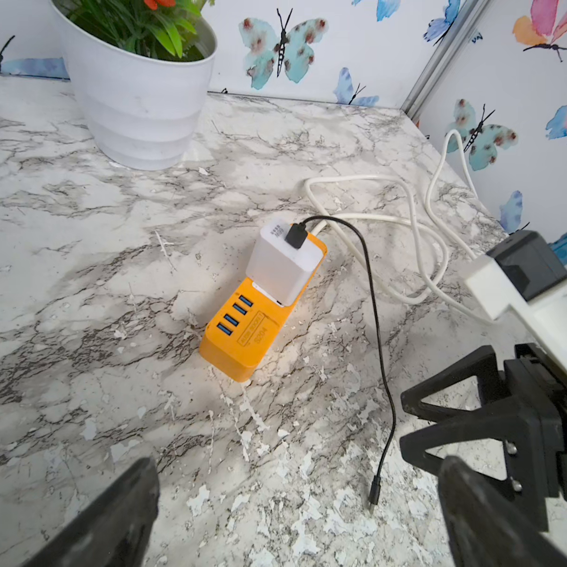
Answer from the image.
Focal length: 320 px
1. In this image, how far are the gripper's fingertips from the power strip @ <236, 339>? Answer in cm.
Approx. 15.9cm.
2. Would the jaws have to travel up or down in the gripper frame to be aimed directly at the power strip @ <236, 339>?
Down.
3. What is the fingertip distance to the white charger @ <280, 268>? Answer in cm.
Approx. 17.0cm.
